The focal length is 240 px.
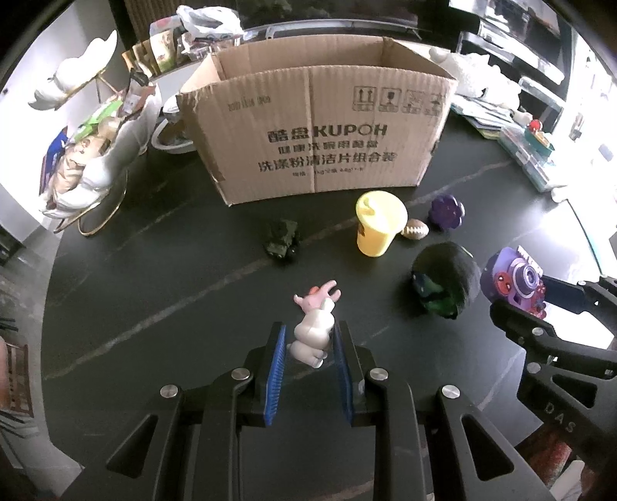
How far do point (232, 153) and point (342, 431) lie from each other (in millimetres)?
260

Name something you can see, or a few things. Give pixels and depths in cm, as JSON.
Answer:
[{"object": "dark marbled bench", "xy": [154, 278], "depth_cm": 23.2}]

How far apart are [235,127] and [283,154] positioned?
0.053 meters

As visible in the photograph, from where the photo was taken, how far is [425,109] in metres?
0.160

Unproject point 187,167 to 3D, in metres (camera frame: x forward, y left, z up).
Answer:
(0.303, 0.186, 0.152)

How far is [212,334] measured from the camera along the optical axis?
206 millimetres

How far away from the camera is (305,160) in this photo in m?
0.210

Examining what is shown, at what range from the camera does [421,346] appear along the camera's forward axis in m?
0.193

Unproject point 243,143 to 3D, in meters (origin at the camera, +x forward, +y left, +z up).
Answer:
(0.179, 0.057, 0.106)

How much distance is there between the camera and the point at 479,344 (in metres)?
0.187

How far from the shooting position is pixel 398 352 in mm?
192

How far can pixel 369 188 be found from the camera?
10.40 inches

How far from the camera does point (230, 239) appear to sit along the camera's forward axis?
0.245 metres

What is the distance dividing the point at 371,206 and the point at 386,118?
3.28 inches

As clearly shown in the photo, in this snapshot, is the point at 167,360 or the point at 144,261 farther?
the point at 144,261

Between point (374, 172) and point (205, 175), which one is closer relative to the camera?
point (374, 172)

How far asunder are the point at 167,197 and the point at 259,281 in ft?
0.637

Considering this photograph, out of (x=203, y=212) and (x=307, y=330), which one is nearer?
(x=307, y=330)
